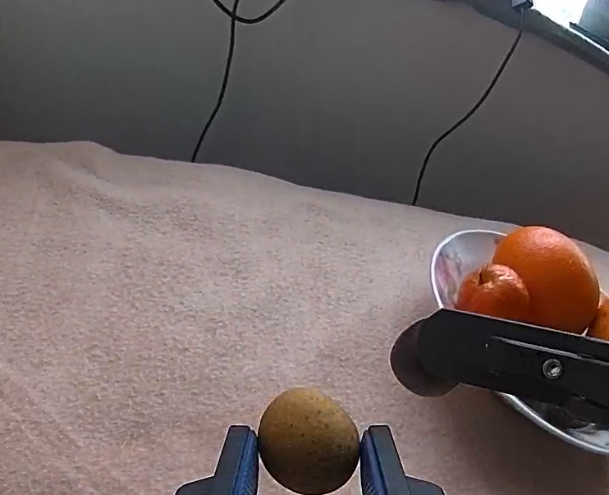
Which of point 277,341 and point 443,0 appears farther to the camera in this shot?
point 443,0

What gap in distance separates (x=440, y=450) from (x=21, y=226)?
0.806ft

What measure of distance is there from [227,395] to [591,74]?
55.1cm

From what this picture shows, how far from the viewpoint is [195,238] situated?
0.925ft

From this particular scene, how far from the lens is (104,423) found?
177 mm

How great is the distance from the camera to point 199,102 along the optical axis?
17.86 inches

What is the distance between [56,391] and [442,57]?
0.448m

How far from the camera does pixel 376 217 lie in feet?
1.193

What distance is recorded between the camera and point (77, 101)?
1.418 feet

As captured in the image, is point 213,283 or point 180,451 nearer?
point 180,451

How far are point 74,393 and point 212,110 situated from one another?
33.5 centimetres

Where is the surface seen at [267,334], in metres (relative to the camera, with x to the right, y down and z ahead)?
(-0.018, 0.042, 0.240)

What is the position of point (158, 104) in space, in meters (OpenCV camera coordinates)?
(-0.135, -0.136, 0.447)

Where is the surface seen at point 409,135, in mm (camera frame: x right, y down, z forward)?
(108, -119, 512)

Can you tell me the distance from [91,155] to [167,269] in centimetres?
12.0

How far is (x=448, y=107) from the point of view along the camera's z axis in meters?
0.501

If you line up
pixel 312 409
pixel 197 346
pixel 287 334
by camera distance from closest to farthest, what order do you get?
pixel 312 409
pixel 197 346
pixel 287 334

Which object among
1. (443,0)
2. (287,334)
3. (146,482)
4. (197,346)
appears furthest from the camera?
(443,0)

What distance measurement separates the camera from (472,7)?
1.457ft

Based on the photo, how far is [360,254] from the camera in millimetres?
320

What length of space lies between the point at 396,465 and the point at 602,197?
0.673m

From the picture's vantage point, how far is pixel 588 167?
584 mm

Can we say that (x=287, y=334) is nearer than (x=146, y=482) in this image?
No
